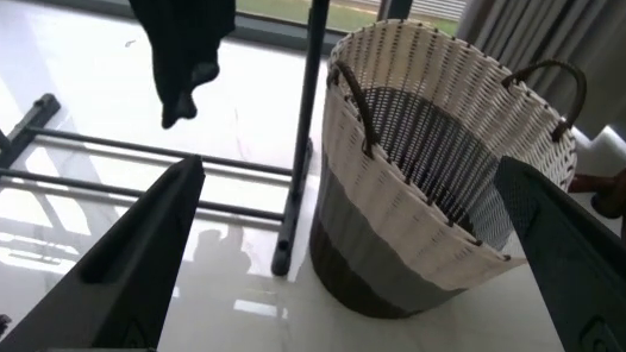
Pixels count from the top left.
<question>Depth to point (x=217, y=328), please.</question>
<answer>Its depth is about 760 millimeters.</answer>
<question>Check: point (x=287, y=247) nearer than 2000 millimeters to camera?</question>
<answer>yep</answer>
<question>How far away does point (x=45, y=177) sit from the point where this was shot?</question>
<answer>897 millimeters from the camera.</answer>
